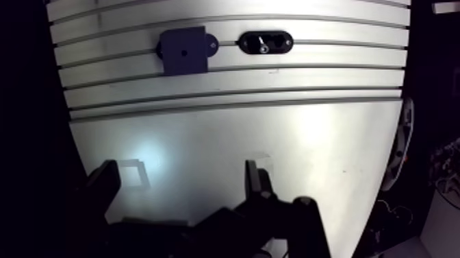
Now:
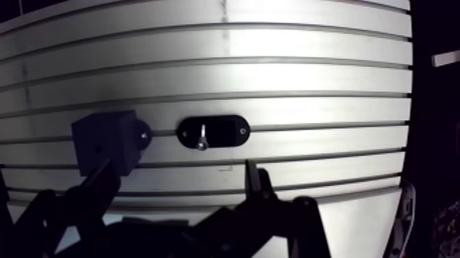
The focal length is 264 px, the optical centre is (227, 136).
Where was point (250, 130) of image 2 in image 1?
[293, 42]
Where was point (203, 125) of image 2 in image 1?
[260, 37]
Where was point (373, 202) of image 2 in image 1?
[381, 107]
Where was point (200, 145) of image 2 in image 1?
[262, 49]
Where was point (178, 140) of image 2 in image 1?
[239, 48]
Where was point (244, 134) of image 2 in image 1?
[289, 45]
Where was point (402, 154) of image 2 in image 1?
[402, 72]
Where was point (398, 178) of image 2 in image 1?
[400, 91]
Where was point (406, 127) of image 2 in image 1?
[405, 51]
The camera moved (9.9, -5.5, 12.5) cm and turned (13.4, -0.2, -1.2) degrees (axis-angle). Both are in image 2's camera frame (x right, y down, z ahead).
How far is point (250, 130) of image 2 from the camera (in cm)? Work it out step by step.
In image 1: (293, 42)
Lens distortion: too large to triangulate
Estimated depth ≈ 39.2 cm
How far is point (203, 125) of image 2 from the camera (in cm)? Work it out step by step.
In image 1: (260, 37)
Lens distortion: too large to triangulate
Estimated depth ≈ 36.6 cm
